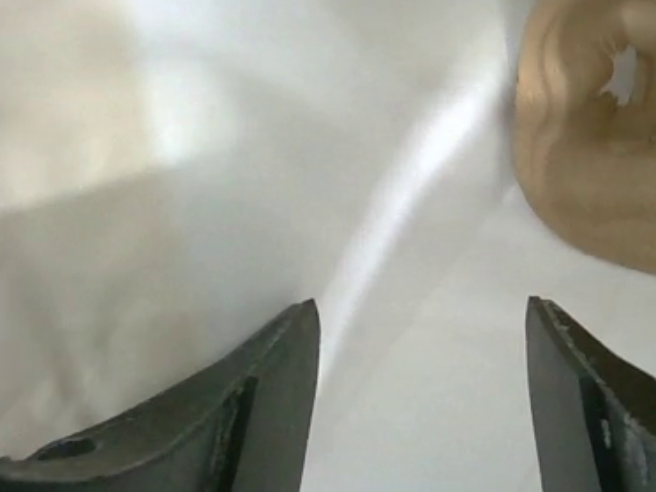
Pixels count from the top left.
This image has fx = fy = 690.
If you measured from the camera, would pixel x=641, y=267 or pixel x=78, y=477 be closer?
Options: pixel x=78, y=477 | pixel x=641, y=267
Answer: pixel x=78, y=477
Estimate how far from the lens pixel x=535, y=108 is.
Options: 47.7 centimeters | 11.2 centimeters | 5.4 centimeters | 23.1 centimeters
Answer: 23.1 centimeters
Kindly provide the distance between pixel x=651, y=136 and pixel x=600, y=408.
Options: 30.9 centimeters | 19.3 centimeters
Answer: 19.3 centimeters
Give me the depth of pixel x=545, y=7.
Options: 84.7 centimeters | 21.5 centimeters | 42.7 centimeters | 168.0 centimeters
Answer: 21.5 centimeters
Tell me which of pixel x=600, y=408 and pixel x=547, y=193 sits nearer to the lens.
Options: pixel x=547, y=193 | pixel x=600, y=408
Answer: pixel x=600, y=408
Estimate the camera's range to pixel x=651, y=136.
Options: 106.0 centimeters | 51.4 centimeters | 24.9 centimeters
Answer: 24.9 centimeters
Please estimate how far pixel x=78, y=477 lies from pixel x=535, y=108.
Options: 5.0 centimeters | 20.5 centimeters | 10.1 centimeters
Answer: 20.5 centimeters
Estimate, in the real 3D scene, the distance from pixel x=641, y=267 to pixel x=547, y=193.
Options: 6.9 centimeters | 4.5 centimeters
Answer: 4.5 centimeters
